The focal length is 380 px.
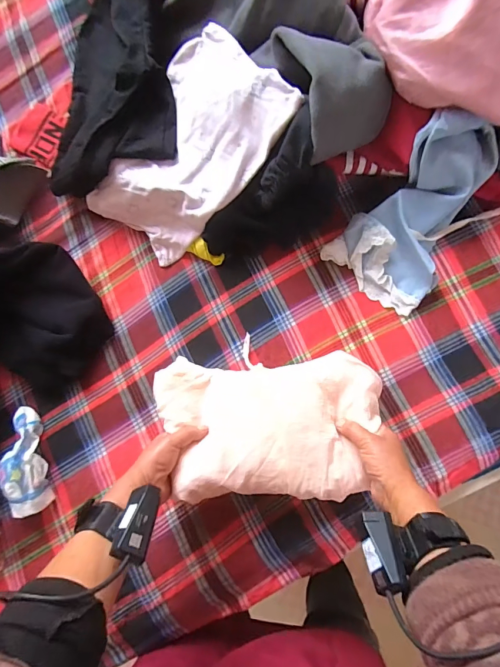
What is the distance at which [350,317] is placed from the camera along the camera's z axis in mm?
570

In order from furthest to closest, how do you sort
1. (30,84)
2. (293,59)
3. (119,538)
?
(30,84), (293,59), (119,538)

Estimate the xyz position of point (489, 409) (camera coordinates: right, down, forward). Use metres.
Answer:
(0.333, 0.105, 0.532)

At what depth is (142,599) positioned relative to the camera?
0.517m

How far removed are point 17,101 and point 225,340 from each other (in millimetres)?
545

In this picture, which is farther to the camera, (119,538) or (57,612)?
(119,538)

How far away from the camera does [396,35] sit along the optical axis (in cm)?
48.1

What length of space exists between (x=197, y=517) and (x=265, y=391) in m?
0.202

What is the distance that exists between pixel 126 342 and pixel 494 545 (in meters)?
1.111

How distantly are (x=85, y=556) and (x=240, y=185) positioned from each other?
0.473m

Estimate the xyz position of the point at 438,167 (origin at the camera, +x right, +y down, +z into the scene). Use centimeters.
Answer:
(26.0, -22.8, 52.8)

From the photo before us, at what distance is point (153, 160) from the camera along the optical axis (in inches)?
21.98

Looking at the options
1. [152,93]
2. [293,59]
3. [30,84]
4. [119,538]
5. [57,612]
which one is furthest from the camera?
[30,84]

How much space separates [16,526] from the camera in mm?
542

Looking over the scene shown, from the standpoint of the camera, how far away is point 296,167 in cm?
49.2

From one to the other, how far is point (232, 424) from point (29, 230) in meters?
0.450

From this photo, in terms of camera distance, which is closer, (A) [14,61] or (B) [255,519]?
(B) [255,519]

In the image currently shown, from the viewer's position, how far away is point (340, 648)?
1.800ft

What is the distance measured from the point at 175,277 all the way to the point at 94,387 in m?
0.206

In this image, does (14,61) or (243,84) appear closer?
(243,84)

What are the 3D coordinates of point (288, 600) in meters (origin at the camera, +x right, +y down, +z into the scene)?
(0.108, 0.751, 1.078)

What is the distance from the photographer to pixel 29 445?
0.542 m

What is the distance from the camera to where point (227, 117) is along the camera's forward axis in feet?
1.724
